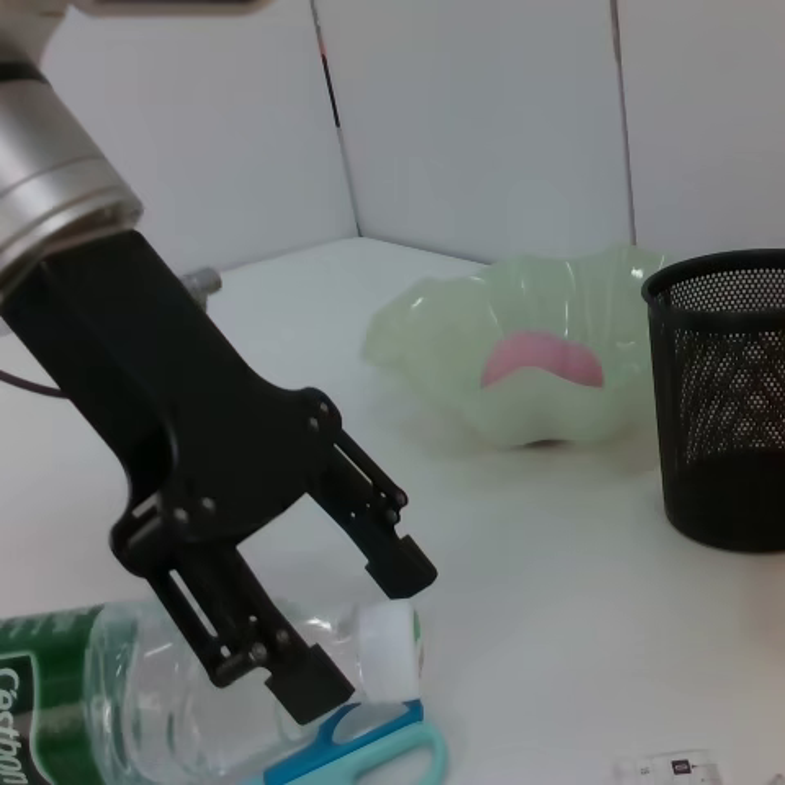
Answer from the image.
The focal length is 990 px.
- How broad is the white cap in centimetres? Number only.
= 1.9
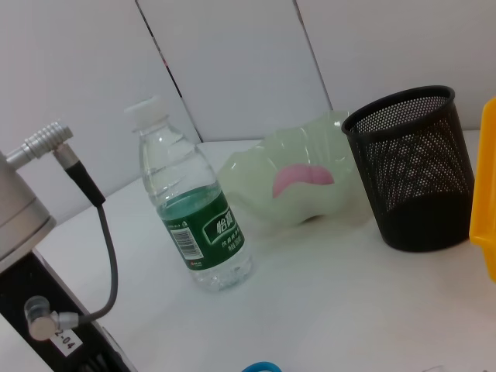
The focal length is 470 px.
- How broad is the bottle in centimetres? Number only.
= 5.8
